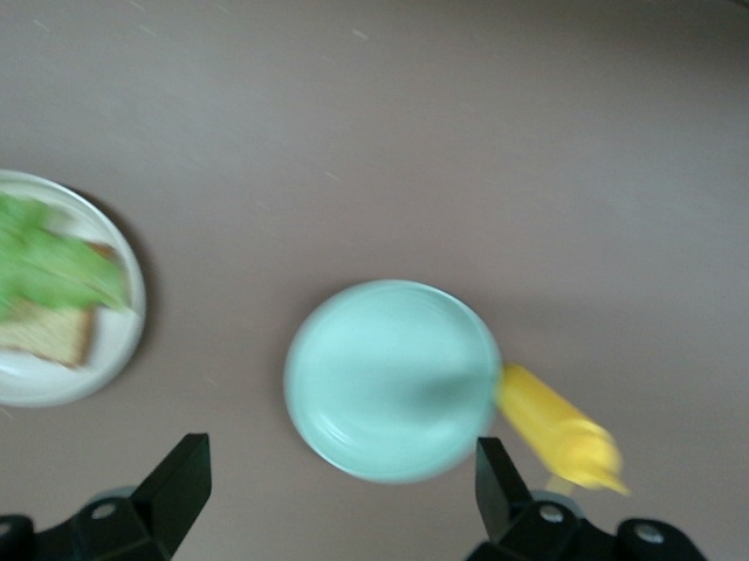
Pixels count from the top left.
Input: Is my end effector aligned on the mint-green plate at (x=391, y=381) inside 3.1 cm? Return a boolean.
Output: False
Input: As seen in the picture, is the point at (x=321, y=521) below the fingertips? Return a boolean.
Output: True.
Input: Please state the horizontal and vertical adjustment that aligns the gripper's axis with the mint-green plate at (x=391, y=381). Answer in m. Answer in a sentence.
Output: The sideways and vertical offset from the gripper's axis to the mint-green plate at (x=391, y=381) is 0.027 m right and 0.072 m down.
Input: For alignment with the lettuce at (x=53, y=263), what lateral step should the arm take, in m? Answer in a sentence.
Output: The lateral move that lines the hand up with the lettuce at (x=53, y=263) is 0.260 m left.
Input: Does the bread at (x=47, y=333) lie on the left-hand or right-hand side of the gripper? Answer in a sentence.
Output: To line up with the bread at (x=47, y=333), the gripper must shift left.
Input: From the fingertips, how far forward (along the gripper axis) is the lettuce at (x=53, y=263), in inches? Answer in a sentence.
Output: The remaining forward travel before the fingers are even with the lettuce at (x=53, y=263) is 8.8 in.
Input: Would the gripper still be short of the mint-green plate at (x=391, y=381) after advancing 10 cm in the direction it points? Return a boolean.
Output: True
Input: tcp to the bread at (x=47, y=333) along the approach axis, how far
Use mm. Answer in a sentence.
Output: Projected onto the approach axis, the distance from the fingertips to the bread at (x=47, y=333) comes to 236 mm.
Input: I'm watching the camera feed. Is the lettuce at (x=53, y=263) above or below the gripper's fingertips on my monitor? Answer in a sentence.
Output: The lettuce at (x=53, y=263) appears above the gripper's fingertips in the camera image.
